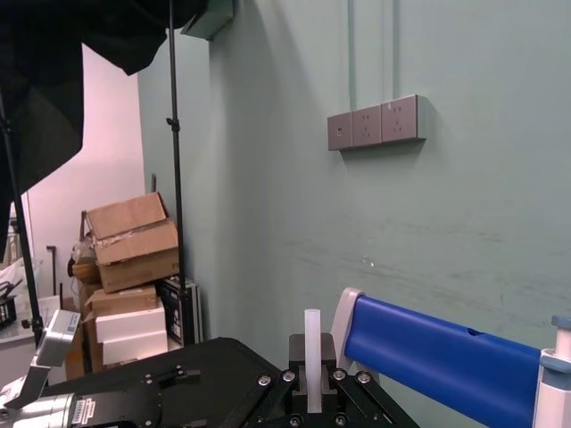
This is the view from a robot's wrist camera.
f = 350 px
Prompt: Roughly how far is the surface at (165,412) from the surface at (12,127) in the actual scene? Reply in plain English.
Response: The actual distance between the surface at (165,412) and the surface at (12,127) is close to 96.5 centimeters.

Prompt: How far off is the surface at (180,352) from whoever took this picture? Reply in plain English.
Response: The surface at (180,352) sits 82.7 centimeters from the camera.

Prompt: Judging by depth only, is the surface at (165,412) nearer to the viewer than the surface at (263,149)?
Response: yep

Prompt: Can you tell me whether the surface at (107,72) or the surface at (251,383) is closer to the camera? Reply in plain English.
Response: When the surface at (107,72) and the surface at (251,383) are compared by distance to the camera, the closer is the surface at (251,383).

